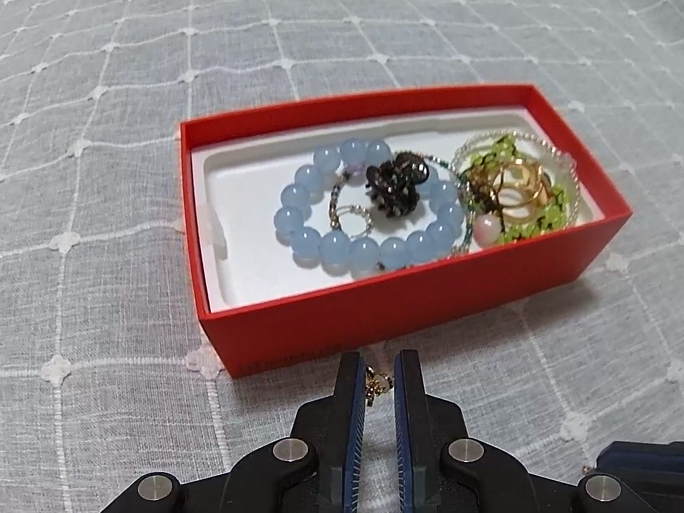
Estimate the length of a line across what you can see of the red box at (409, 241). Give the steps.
True size ≈ 10.8 cm
Edge pixels: (376, 92), (428, 326)
Apparent size = √((428 − 376)² + (326 − 92)²) = 240 px
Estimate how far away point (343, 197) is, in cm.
18.0
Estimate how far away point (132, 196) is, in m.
0.20
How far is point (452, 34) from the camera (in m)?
0.36
